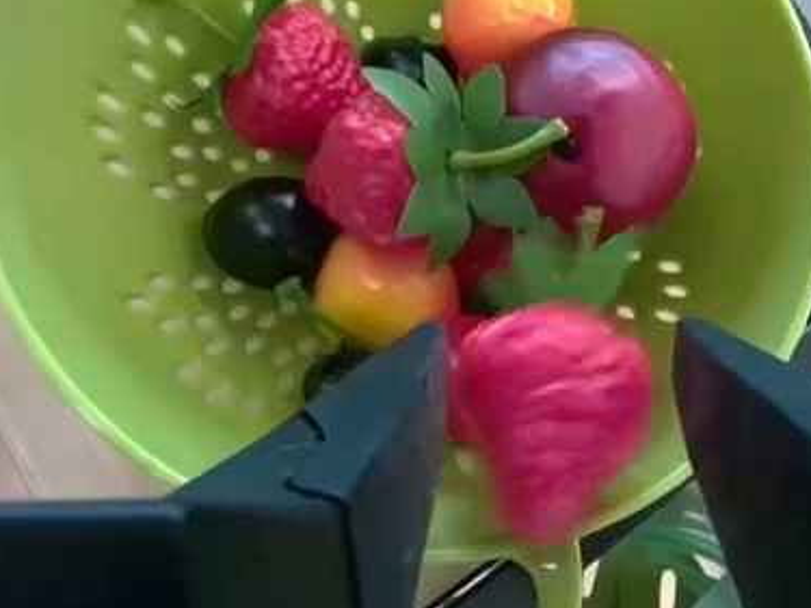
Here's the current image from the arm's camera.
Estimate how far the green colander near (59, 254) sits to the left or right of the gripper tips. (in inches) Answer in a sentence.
The lateral move that lines the hand up with the green colander near (59, 254) is 3.3 in to the left.

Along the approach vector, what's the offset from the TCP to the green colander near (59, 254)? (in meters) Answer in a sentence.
Moving straight along its axis, the tool tip reaches the level of the green colander near (59, 254) after 0.010 m.

